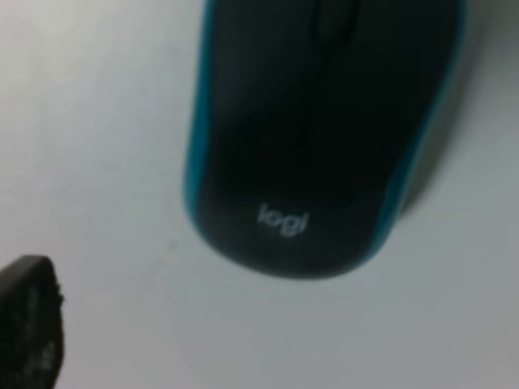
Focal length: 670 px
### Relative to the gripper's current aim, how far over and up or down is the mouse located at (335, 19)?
0.005 meters right, 0.042 meters up

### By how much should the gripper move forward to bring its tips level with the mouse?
0.045 meters

